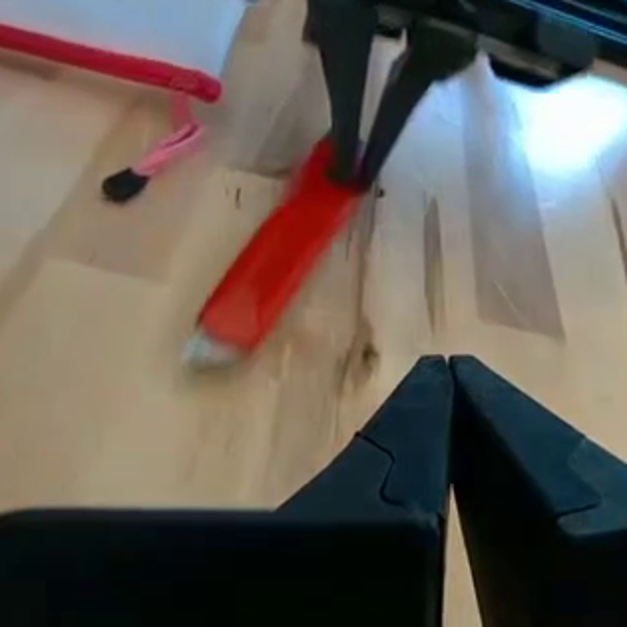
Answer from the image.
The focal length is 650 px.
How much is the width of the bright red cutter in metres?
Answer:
0.028 metres
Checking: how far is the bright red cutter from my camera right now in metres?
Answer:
0.263 metres
